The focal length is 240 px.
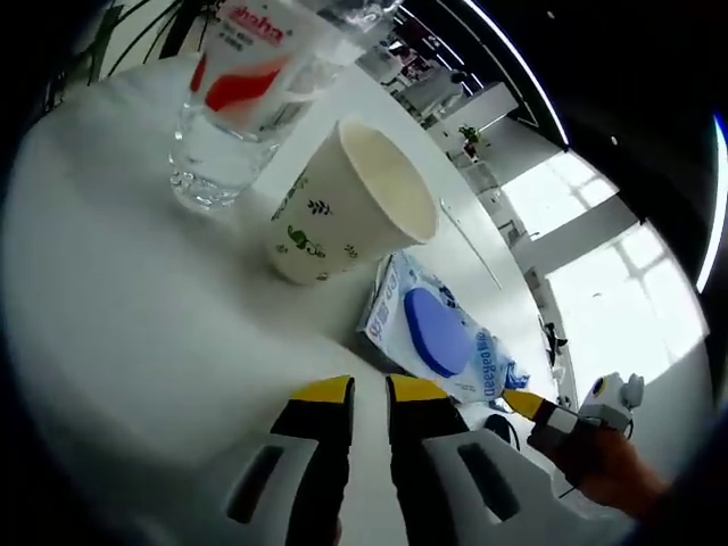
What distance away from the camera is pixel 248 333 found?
0.11 meters

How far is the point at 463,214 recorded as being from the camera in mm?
559

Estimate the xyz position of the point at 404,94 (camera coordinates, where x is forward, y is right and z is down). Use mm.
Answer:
(2153, 371, -1984)

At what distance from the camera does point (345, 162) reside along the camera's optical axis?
78 mm

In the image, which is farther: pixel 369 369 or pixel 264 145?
pixel 369 369

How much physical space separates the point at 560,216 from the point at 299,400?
13.295ft

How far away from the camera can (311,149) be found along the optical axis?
21.0cm

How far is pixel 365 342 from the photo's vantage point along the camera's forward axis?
6.28 inches

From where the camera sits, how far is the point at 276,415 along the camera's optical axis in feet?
0.32

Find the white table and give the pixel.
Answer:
(126, 330)

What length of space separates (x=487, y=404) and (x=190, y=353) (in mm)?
326

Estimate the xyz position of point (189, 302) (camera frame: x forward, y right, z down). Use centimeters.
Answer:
(8.9, -8.6, 1.4)

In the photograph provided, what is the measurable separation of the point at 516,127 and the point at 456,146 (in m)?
4.02

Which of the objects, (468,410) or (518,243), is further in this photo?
(518,243)

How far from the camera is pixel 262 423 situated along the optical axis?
0.09 metres

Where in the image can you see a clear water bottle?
(233, 114)

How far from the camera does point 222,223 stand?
0.384ft

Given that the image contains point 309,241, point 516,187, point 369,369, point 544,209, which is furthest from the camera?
point 516,187

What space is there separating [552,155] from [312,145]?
17.403 feet

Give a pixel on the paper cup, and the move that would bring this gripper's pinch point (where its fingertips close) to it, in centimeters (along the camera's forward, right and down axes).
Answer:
(342,205), offset (-3.8, -0.8, -7.5)
